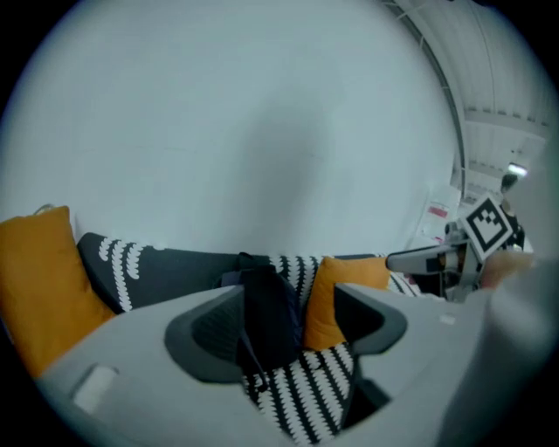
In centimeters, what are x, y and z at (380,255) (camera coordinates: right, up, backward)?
(75.3, -24.8, -86.5)

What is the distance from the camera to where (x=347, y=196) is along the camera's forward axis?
57.0 cm

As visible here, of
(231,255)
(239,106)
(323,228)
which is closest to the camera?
(239,106)

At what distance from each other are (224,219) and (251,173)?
183 millimetres

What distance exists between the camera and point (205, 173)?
36.1cm

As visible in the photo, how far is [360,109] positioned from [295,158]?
397 millimetres

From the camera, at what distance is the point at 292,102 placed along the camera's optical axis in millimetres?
348

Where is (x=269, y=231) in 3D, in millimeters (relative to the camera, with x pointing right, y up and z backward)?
(-51, -34, -516)

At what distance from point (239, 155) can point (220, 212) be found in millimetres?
197

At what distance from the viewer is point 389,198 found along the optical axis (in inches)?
26.91

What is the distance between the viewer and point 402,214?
808mm

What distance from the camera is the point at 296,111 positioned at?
1.199 ft

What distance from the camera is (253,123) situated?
347mm

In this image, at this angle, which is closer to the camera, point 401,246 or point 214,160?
point 214,160

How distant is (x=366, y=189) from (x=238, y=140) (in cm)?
61.2

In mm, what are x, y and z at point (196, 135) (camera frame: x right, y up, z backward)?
(-255, 260, -307)

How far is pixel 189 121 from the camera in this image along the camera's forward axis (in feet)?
0.93

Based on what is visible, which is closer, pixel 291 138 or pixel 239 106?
pixel 239 106

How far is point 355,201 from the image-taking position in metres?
0.60

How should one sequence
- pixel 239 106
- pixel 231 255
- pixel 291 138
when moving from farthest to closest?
pixel 231 255, pixel 291 138, pixel 239 106

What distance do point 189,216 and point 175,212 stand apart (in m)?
0.05

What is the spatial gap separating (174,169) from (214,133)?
166mm
